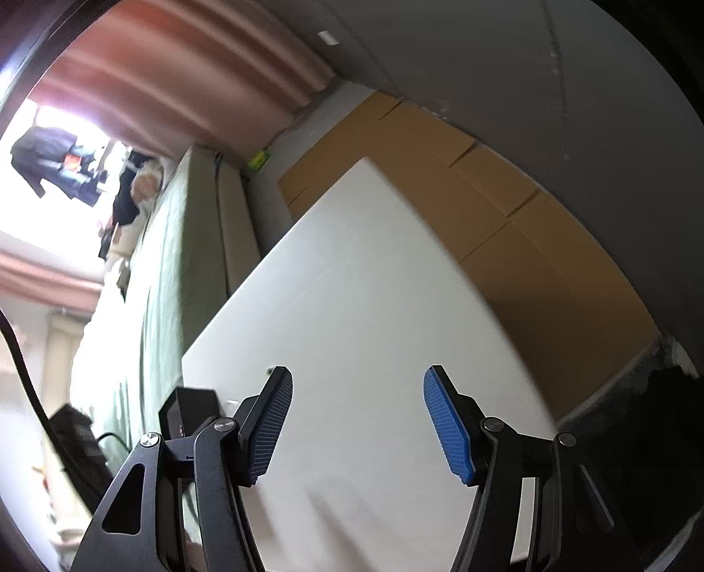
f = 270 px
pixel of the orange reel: orange reel not found
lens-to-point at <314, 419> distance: 20.6 centimeters
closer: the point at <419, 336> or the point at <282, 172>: the point at <419, 336>
